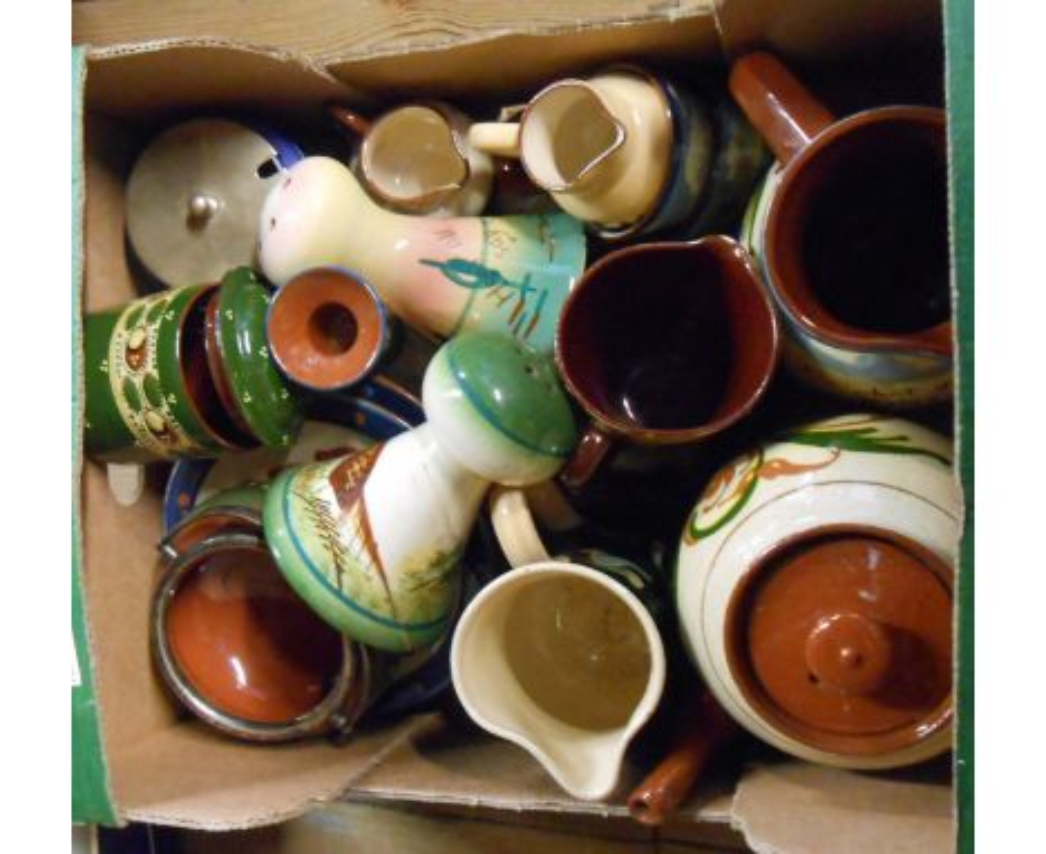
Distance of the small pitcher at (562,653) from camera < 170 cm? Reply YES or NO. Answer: YES
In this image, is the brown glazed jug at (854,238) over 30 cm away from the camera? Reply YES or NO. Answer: YES
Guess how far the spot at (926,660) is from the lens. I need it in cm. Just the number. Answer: 57.5
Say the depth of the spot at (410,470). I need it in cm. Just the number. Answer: 66.8
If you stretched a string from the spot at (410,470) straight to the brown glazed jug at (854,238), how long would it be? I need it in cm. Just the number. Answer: 19.4
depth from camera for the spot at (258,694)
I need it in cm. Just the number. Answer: 73.3
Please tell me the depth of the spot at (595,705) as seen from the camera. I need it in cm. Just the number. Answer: 69.3
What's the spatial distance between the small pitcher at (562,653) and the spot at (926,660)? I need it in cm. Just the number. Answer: 17.8
